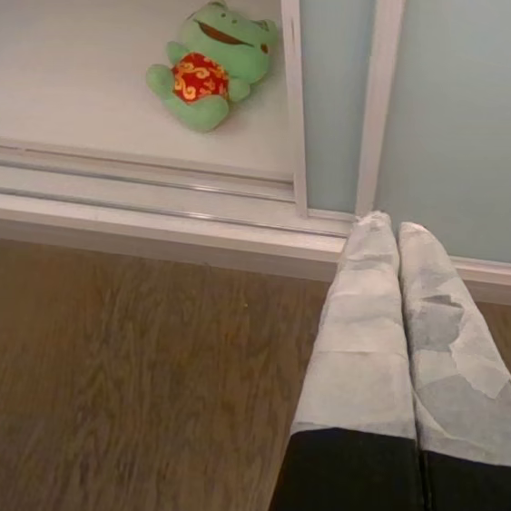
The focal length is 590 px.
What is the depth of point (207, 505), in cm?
64.6
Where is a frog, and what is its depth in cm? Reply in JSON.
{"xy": [220, 50], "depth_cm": 73.0}
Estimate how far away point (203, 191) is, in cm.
73.7
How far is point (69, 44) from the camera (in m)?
0.82
